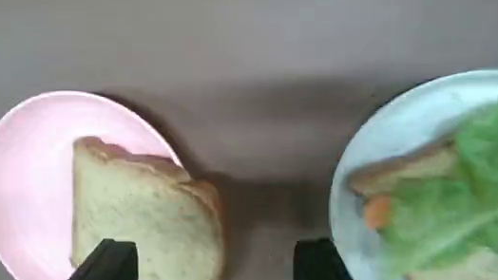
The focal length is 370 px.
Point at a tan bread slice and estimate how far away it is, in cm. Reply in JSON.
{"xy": [435, 159], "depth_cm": 23.1}
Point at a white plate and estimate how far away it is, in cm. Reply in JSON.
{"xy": [425, 113], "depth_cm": 24.6}
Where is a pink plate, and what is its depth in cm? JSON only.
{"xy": [24, 177], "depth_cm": 32.2}
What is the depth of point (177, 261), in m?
0.258
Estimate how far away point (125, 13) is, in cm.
28.4
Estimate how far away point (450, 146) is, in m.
0.226
